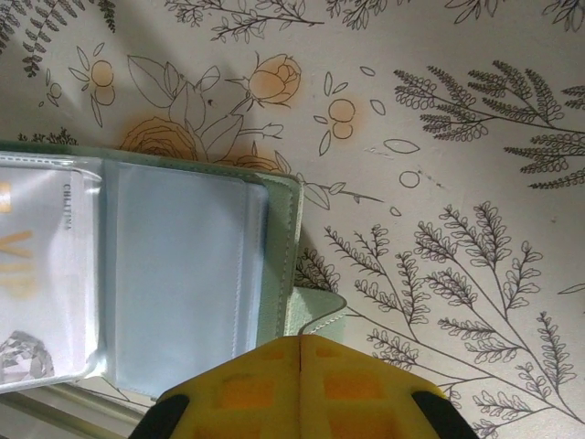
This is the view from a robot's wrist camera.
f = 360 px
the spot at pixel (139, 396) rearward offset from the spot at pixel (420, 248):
41 mm
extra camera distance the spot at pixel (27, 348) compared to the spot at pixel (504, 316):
24 mm
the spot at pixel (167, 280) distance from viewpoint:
136 mm
